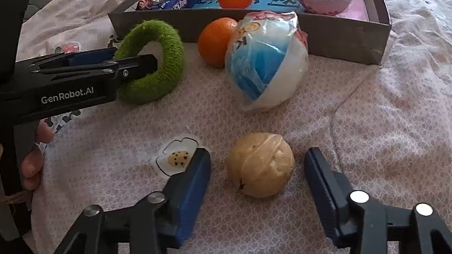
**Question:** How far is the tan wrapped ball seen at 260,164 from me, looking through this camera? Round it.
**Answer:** 0.10 m

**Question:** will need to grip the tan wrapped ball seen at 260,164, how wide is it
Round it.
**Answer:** 0.03 m

